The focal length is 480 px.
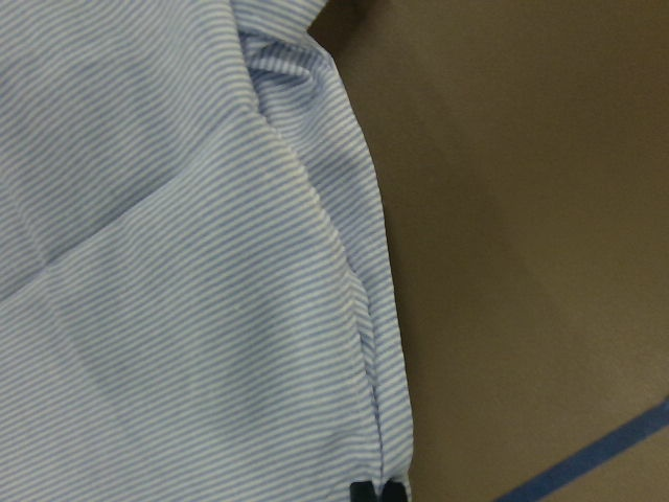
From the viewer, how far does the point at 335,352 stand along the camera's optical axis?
0.543 feet

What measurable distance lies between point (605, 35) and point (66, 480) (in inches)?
10.99

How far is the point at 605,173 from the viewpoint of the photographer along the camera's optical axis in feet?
0.608

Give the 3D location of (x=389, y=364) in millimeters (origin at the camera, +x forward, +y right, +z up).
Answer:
(167, 18, -40)

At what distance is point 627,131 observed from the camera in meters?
0.183

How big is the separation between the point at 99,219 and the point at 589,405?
0.212 meters

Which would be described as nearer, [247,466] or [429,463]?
[247,466]

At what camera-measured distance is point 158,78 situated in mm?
183

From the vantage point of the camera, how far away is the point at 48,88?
18.6cm

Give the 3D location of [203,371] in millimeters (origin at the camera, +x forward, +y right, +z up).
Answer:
(184, -50, -46)

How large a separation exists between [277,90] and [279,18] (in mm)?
25

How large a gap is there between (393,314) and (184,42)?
125mm

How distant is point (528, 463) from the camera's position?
0.656ft

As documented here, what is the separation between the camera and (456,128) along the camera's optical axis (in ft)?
0.616

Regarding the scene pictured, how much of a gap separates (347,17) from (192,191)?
90 mm

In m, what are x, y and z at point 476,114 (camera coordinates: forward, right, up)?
(0.187, 0.054, 0.052)

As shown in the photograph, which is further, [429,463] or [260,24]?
[429,463]

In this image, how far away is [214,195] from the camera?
0.172 meters

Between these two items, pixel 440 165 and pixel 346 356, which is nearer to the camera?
pixel 346 356

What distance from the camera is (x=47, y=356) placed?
205mm

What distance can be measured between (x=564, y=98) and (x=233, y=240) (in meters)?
0.135
